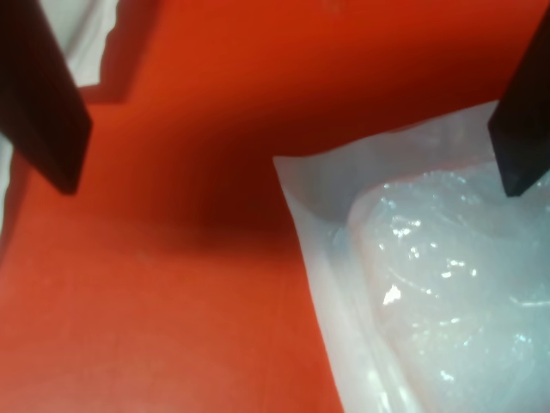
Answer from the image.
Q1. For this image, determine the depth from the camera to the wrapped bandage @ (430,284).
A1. 0.117 meters.

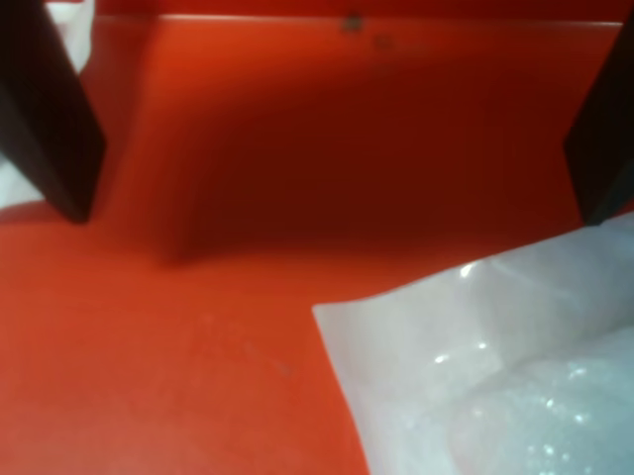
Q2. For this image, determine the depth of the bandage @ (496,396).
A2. 0.096 meters.

